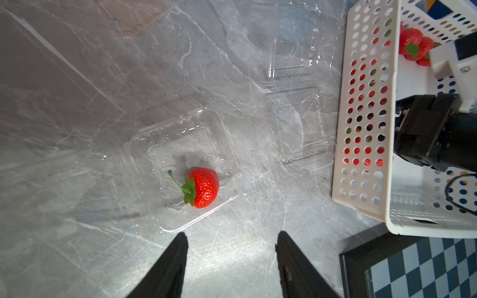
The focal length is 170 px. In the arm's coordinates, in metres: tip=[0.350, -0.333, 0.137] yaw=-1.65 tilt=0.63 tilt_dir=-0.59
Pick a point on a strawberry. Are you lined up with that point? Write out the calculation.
Strawberry: at (199, 189)
Going straight down, the gripper lands at: (207, 203)
Error right in the picture ≈ -0.008 m
Error up in the picture ≈ 0.014 m
Picture right, in the arm's axes = (cos(yaw), sin(yaw)) = (cos(-1.65), sin(-1.65)) = (-0.079, -0.997)
Picture up, in the arm's axes = (-sin(yaw), cos(yaw)) = (0.997, -0.079)
Move = error right × picture right + error up × picture up = -0.008 × (-0.079, -0.997) + 0.014 × (0.997, -0.079) = (0.015, 0.007) m
New position = tip + move = (0.350, -0.333) + (0.015, 0.007) = (0.365, -0.326) m
Distance to move = √(0.015² + 0.007²) = 0.017 m
Lined up (within 0.02 m)? 0.017 < 0.02, so yes
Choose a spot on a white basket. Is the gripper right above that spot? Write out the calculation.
White basket: at (361, 181)
Going straight down, the gripper lands at: (207, 203)
Error right in the picture ≈ 0.203 m
Error up in the picture ≈ 0.015 m
Picture right, in the arm's axes = (cos(yaw), sin(yaw)) = (cos(-1.65), sin(-1.65)) = (-0.079, -0.997)
Picture up, in the arm's axes = (-sin(yaw), cos(yaw)) = (0.997, -0.079)
Move = error right × picture right + error up × picture up = 0.203 × (-0.079, -0.997) + 0.015 × (0.997, -0.079) = (-0.001, -0.204) m
New position = tip + move = (0.350, -0.333) + (-0.001, -0.204) = (0.349, -0.537) m
Distance to move = √((-0.001)² + (-0.204)²) = 0.204 m
Lined up (within 0.02 m)? 0.204 ≥ 0.02, so no
